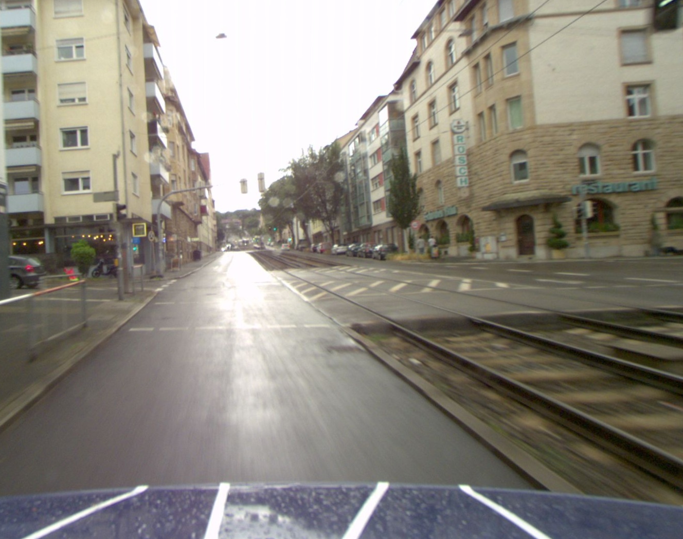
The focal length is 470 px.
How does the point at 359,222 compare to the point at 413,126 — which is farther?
the point at 359,222

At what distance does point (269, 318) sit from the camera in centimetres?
862

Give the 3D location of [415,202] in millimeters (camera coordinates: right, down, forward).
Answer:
(5231, -5212, 38502)

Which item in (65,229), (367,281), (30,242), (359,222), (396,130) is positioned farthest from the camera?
(359,222)

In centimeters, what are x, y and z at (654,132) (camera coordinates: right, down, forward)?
(1752, -810, 3244)

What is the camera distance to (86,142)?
28.9 meters

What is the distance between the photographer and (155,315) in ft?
35.6

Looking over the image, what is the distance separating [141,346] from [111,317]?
3092 millimetres

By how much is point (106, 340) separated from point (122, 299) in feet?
17.1

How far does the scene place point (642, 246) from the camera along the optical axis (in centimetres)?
2743

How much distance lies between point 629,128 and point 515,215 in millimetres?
7813

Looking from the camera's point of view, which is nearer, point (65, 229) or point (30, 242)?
point (65, 229)

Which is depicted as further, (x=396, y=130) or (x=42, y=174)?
(x=396, y=130)

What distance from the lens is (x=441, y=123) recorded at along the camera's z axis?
39.8 meters

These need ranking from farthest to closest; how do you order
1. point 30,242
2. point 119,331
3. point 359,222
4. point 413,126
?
point 359,222 > point 413,126 > point 30,242 > point 119,331

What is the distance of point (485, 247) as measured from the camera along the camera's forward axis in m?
33.8

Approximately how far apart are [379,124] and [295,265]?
35.0m

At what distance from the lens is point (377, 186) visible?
2278 inches

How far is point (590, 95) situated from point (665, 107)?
4257 mm

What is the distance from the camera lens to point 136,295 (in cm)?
1515

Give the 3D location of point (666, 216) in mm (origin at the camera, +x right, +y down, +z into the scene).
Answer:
(17890, -3195, 32321)

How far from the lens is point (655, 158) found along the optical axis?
1281 inches

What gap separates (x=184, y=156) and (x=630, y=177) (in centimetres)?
4289
